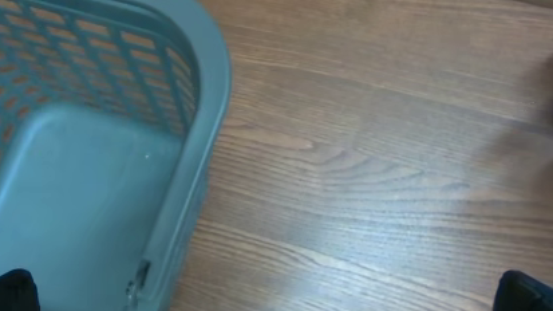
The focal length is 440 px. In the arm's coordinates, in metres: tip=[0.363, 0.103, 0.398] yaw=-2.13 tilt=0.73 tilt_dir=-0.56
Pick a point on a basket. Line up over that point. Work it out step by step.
Basket: pixel (28, 66)
Going straight down, the gripper lands at: (256, 269)
Offset right in the picture ≈ -0.223 m
Offset up in the picture ≈ 0.189 m
Picture right, in the arm's axes = (cos(yaw), sin(yaw)) = (cos(-2.13), sin(-2.13)) = (-0.531, -0.848)
Picture up, in the arm's axes = (-sin(yaw), cos(yaw)) = (0.848, -0.531)
Move = offset right × picture right + offset up × picture up = -0.223 × (-0.531, -0.848) + 0.189 × (0.848, -0.531) = (0.279, 0.089) m
Goal = tip + move = (0.363, 0.103) + (0.279, 0.089) = (0.642, 0.192) m
Length of the move = √(0.279² + 0.089²) = 0.293 m
Lined up before the move (within 0.02 m)? 0.293 ≥ 0.02, so no
